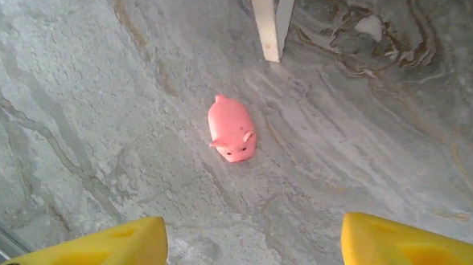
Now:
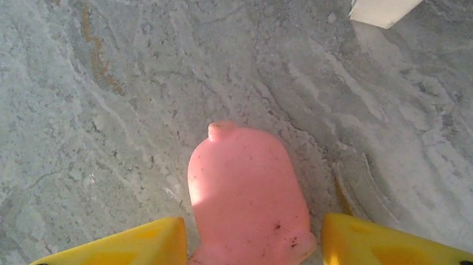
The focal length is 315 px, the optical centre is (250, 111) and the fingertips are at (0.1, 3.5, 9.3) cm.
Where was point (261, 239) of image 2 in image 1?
[236, 133]
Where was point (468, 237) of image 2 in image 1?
[322, 140]
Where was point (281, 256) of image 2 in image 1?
[243, 139]
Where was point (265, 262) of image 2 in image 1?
[237, 141]
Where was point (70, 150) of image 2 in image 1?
[153, 122]
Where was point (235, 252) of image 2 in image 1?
[226, 138]
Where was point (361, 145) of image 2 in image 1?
[276, 107]
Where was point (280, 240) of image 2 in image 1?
[243, 133]
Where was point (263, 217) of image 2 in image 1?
[236, 125]
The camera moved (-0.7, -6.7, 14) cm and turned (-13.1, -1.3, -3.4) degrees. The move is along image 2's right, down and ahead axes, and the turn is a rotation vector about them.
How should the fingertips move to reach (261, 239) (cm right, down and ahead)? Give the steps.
Match in image 1: (236, 133)
Lens distortion: small
Corrected for the turn = (236, 133) rotated by (13.1, 1.3, 3.4) degrees = (244, 60)
Parallax in y = 60 − 239 = -179 px
Pixels from centre = 60 − 111 = -51 px
Depth = (focal length × move down − pixels from centre × move ahead) / parallax = (315 × (-6.7) − (-51) × 14) / (-179) = (-2110.5 − (-714)) / (-179) = -1396.5 / (-179) = 7.8 cm
Right of the camera = (x − centre x) × depth / focal length = (261 − 250) × 7.8 / 315 = 0.3 cm
Down from the camera = (y − centre y) × depth / focal length = (239 − 111) × 7.8 / 315 = 3.2 cm
Offset = (right, down, depth) − fingertips = (0.3, 3.2, 7.8) − (0.1, 3.5, 9.3) = (0.2, -0.3, -1.5) cm
If I closed now, would that point be between the fingertips? yes
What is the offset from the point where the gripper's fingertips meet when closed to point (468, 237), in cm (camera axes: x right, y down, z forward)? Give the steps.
Match in image 1: (322, 140)
Lens distortion: small
Corrected for the turn = (322, 140) rotated by (13.1, 1.3, 3.4) degrees = (330, 72)
Parallax in y = 72 − 237 = -165 px
Pixels from centre = 72 − 111 = -39 px
Depth = (focal length × move down − pixels from centre × move ahead) / parallax = (315 × (-6.7) − (-39) × 14) / (-165) = (-2110.5 − (-546)) / (-165) = -1564.5 / (-165) = 9.5 cm
Right of the camera = (x − centre x) × depth / focal length = (468 − 250) × 9.5 / 315 = 6.6 cm
Down from the camera = (y − centre y) × depth / focal length = (237 − 111) × 9.5 / 315 = 3.8 cm
Offset = (right, down, depth) − fingertips = (6.6, 3.8, 9.5) − (0.1, 3.5, 9.3) = (6.5, 0.3, 0.2) cm
If I closed now, would that point be between the fingertips? no
